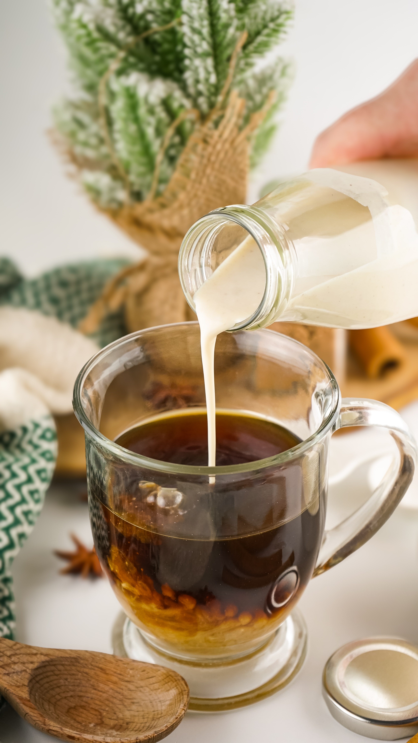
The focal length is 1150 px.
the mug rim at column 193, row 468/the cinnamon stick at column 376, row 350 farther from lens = cinnamon stick
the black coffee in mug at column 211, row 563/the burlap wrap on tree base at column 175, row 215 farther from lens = burlap wrap on tree base
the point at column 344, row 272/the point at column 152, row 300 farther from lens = point at column 152, row 300
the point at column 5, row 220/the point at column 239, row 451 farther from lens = point at column 5, row 220
